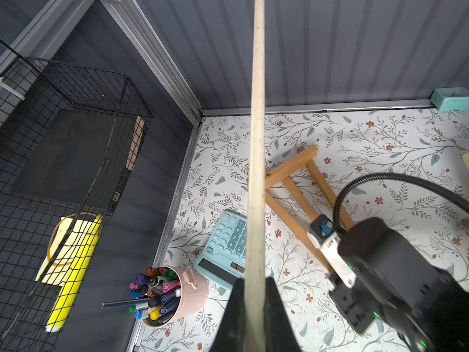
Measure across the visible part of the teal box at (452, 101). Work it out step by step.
True size ≈ 5.3 cm
Opposite edges: (452, 87), (453, 110)
Apparent size = √((453 − 452)² + (110 − 87)²) = 23 px
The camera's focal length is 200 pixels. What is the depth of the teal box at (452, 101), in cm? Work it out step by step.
Depth = focal length × true size ÷ apparent size = 200 × 5.3 ÷ 23 = 46.1 cm
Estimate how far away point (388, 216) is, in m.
0.423
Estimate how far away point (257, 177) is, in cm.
9.7
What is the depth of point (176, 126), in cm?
63.1
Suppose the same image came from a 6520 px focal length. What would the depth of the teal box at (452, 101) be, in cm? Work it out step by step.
Depth = focal length × true size ÷ apparent size = 6520 × 5.3 ÷ 23 = 1502.4 cm
